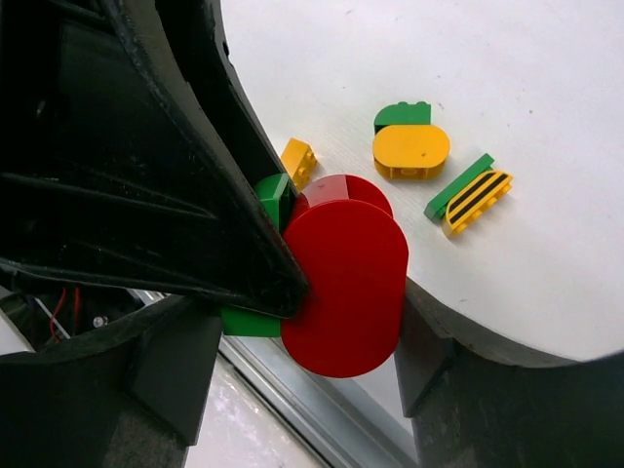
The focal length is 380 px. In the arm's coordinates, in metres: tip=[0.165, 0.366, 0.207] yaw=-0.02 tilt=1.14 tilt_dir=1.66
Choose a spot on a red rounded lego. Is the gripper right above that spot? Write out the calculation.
Red rounded lego: at (349, 285)
Spot straight below the gripper: (305, 280)
Gap right in the picture ≈ 0.022 m
Gap up in the picture ≈ -0.006 m
Picture right, in the arm's axes = (cos(yaw), sin(yaw)) = (cos(-0.02), sin(-0.02)) = (1.000, -0.020)
Picture up, in the arm's axes = (-sin(yaw), cos(yaw)) = (0.020, 1.000)
Move = gap right * picture right + gap up * picture up = 0.022 * (1.000, -0.020) + (-0.006) * (0.020, 1.000) = (0.022, -0.006) m
New position = tip + move = (0.165, 0.366) + (0.022, -0.006) = (0.187, 0.360) m
Length of the move = sqrt(0.022^2 + (-0.006)^2) = 0.023 m
Lined up (within 0.02 m)? 0.023 >= 0.02, so no
